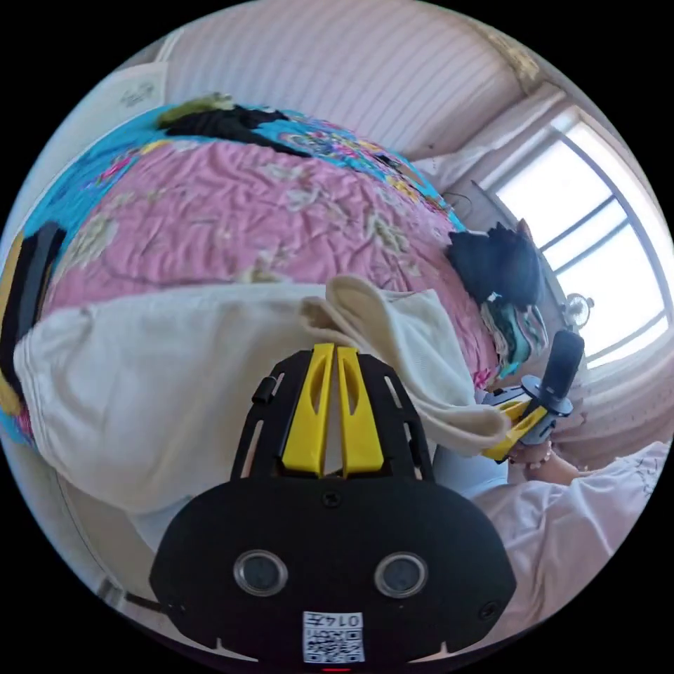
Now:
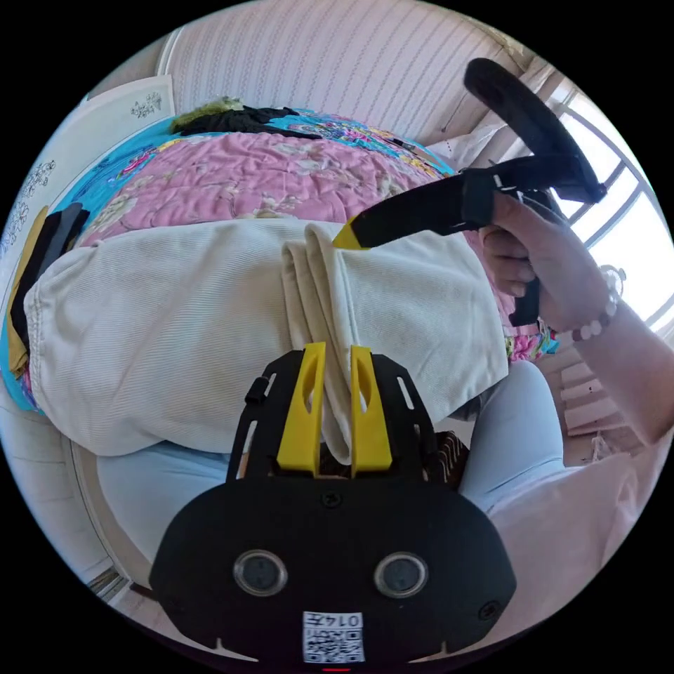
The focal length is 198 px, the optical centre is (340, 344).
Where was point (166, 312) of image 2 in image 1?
[188, 403]
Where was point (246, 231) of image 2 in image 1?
[251, 311]
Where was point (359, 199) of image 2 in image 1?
[347, 243]
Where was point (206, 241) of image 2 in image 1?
[212, 321]
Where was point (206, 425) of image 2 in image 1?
hidden
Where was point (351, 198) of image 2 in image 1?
[340, 243]
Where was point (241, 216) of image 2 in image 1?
[236, 277]
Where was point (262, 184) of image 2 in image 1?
[254, 225]
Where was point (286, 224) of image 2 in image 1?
[286, 295]
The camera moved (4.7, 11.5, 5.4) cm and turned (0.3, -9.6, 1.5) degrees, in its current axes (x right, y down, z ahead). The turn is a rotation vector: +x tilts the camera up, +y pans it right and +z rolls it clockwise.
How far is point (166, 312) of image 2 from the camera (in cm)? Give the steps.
Match in image 1: (188, 403)
Lens distortion: too large to triangulate
Estimated depth ≈ 17.0 cm
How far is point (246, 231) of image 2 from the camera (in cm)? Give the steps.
Match in image 1: (251, 311)
Lens distortion: too large to triangulate
Estimated depth ≈ 23.3 cm
